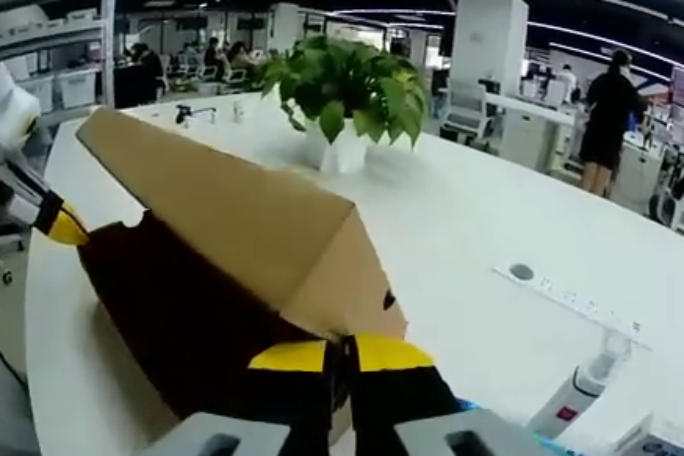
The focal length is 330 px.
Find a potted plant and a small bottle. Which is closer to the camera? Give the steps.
Potted plant: pixel (343, 94), depth: about 61.3 cm
Small bottle: pixel (592, 386), depth: about 15.0 cm
Depths: 15.0 < 61.3
Closer: small bottle
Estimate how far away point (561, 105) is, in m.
4.230
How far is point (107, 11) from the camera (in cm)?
145.7
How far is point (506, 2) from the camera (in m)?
4.232
